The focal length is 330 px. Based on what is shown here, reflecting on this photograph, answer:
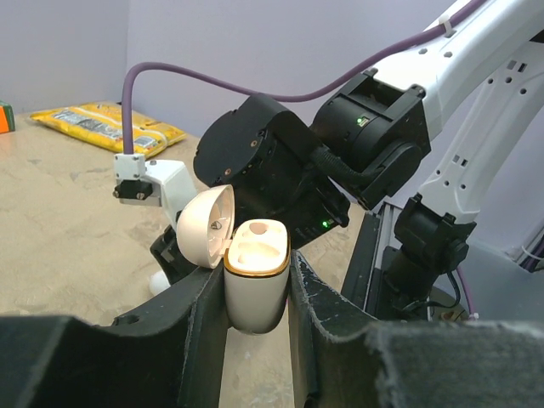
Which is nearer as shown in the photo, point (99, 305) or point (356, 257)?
point (99, 305)

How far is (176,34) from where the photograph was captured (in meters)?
0.771

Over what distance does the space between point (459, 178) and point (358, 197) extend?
0.213m

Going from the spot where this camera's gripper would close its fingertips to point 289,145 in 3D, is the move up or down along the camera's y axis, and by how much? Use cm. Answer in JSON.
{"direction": "up", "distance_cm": 6.2}

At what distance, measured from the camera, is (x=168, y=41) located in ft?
2.573

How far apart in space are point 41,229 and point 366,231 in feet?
1.702

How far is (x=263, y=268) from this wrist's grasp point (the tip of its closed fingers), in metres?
0.042

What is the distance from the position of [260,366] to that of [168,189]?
0.202 m

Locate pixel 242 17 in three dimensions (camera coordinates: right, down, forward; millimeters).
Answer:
(-75, -405, 704)

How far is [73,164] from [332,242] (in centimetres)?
45.5

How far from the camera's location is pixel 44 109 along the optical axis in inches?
27.42

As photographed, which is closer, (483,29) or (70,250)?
(483,29)

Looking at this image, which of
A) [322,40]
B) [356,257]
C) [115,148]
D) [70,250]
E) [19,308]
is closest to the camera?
[19,308]

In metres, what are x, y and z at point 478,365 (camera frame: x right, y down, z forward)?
(0.019, 0.015, 0.031)

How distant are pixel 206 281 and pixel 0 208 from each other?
1.497 feet

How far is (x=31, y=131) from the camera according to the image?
1.981 feet

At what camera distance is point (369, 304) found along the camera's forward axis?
449mm

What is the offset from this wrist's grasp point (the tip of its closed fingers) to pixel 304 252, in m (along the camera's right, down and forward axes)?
(0.051, 0.048, 0.372)

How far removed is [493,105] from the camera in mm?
342

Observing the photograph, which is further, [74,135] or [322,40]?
[322,40]

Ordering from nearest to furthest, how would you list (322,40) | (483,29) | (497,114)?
(483,29)
(497,114)
(322,40)

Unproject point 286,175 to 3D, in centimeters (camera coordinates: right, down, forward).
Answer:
(0.5, -1.9, 20.8)

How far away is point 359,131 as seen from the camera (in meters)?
0.231

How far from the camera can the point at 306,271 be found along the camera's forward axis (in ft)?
0.384

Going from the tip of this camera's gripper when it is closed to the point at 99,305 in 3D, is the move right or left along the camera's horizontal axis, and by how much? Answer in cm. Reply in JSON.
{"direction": "left", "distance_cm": 17.6}

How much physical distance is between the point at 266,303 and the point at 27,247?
0.391m

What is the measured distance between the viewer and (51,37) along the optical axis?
25.65 inches
